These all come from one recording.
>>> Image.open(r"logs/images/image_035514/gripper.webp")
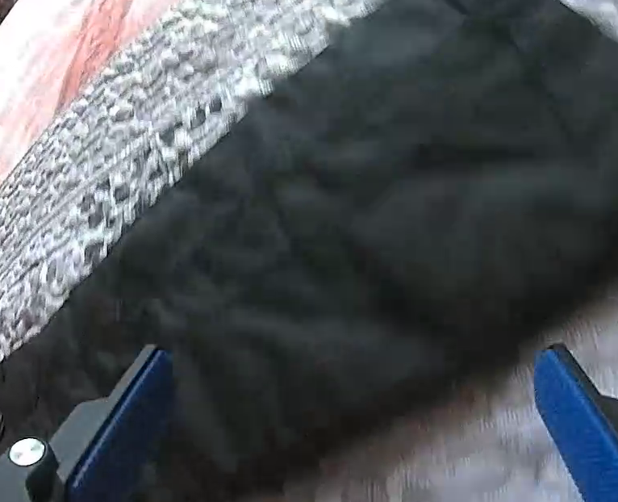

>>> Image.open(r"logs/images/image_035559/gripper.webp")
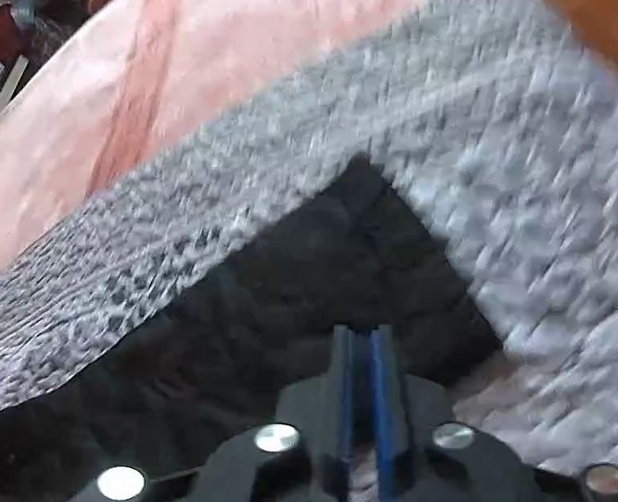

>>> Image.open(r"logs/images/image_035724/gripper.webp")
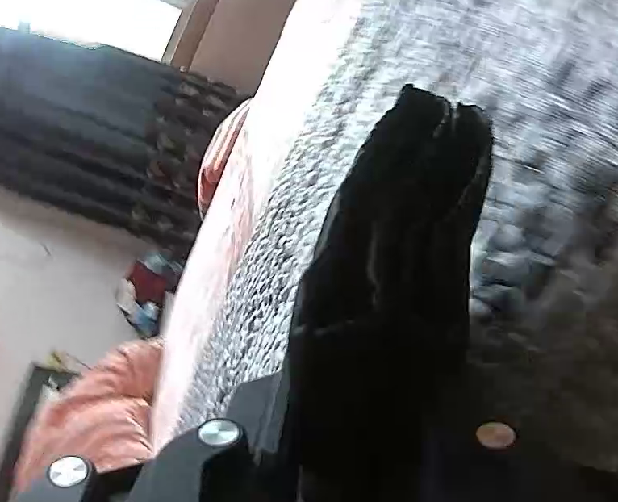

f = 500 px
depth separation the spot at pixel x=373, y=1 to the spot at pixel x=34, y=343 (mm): 1781
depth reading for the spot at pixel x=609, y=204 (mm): 201
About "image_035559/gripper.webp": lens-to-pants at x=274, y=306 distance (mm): 405
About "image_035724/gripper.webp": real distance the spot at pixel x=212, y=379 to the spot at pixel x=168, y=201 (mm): 2951
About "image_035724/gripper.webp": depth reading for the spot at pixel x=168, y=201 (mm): 3511
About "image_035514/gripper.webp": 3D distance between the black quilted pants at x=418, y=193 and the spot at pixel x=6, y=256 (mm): 540
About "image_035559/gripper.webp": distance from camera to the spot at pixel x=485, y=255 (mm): 335
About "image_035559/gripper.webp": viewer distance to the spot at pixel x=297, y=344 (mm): 377
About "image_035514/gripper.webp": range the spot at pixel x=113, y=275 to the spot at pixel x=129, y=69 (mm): 250
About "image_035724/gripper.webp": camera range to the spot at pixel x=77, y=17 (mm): 2972
